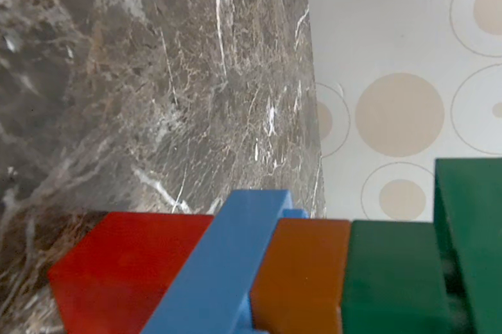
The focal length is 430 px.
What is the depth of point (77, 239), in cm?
13.0
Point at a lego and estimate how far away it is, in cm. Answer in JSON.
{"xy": [296, 290], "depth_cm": 9.2}
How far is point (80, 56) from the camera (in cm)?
13.4
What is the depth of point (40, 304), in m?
0.115
